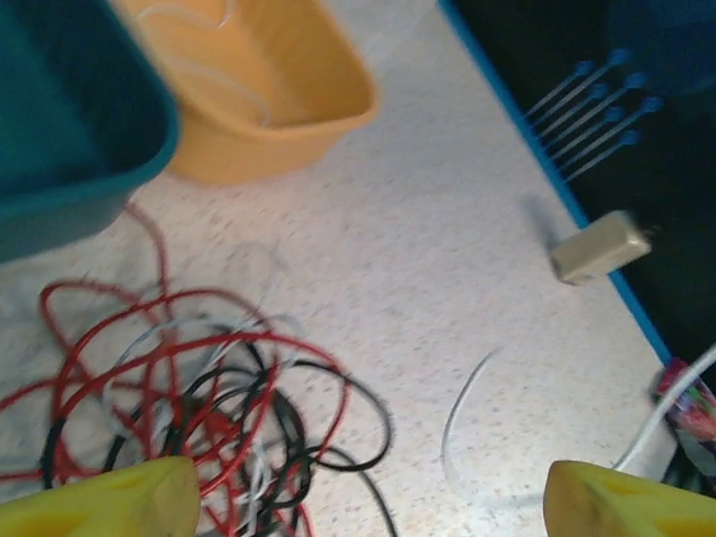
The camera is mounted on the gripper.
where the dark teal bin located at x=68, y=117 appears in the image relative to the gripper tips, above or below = above
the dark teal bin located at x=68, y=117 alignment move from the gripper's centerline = left by 15.9 cm, up by 4.4 cm
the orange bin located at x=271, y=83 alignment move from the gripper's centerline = left by 7.7 cm, up by 5.3 cm
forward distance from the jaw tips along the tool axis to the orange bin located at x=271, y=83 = 33.9 cm
